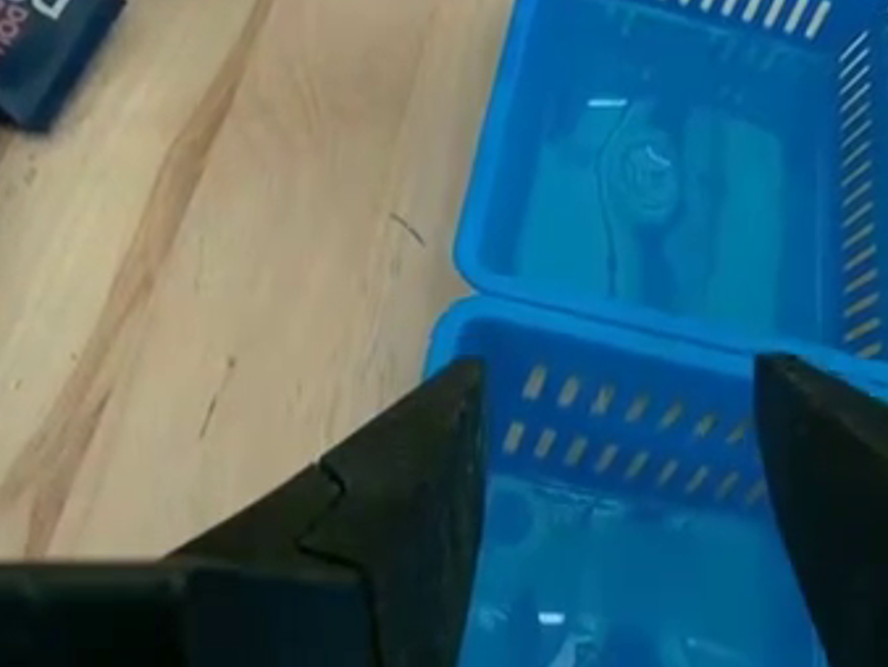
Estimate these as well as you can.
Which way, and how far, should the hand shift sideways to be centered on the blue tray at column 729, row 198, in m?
0.043 metres to the right, more or less.

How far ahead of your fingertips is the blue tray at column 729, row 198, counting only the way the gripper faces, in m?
0.138 metres in the pointing direction.

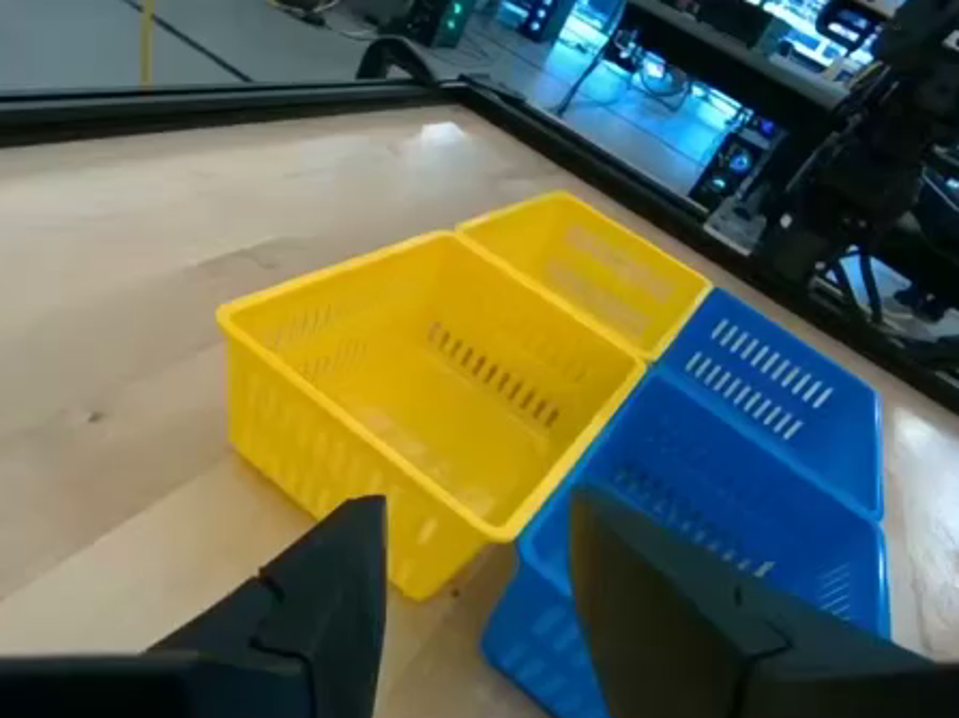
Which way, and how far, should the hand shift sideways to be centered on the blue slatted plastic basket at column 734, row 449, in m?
0.126 metres to the right, more or less.

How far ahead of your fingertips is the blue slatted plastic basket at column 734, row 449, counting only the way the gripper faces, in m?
0.168 metres in the pointing direction.

